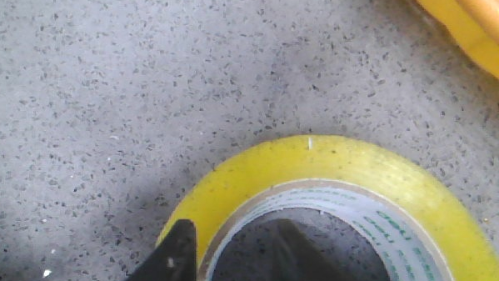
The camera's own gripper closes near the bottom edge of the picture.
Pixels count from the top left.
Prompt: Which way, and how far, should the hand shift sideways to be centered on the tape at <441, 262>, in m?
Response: Right: 0.065 metres.

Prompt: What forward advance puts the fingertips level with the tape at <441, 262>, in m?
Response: About 0.011 metres.

